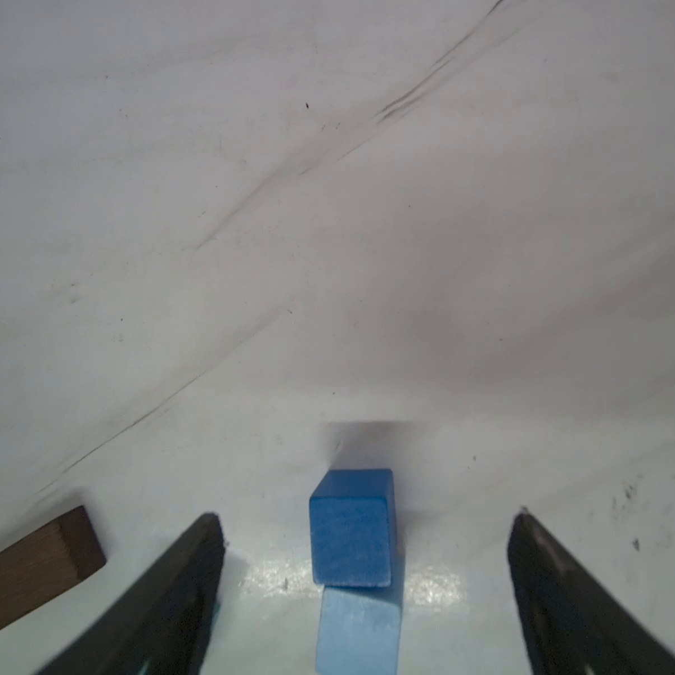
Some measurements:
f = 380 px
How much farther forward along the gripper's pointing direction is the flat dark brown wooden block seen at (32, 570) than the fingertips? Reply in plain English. Moving straight along its axis, the tool tip reaches the level of the flat dark brown wooden block seen at (32, 570) after 1.8 inches.
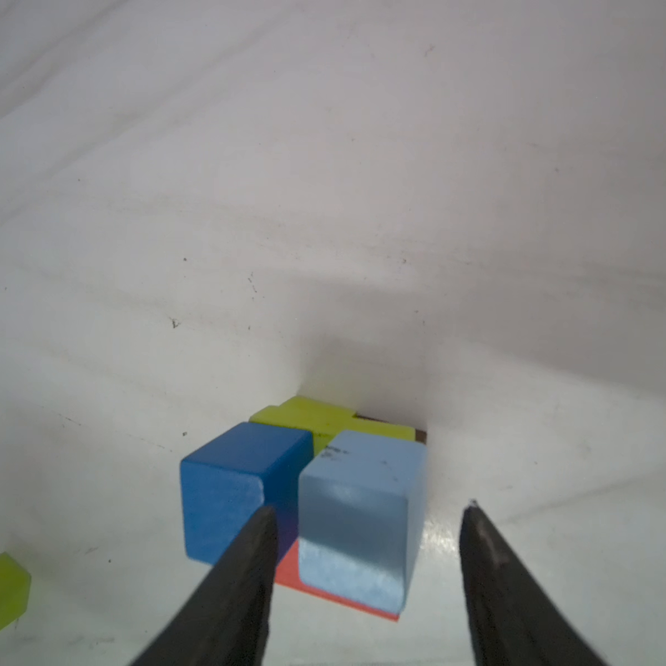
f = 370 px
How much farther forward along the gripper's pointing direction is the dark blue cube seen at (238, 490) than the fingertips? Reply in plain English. Moving straight along its axis, the tool tip reaches the level of the dark blue cube seen at (238, 490) after 0.5 inches.
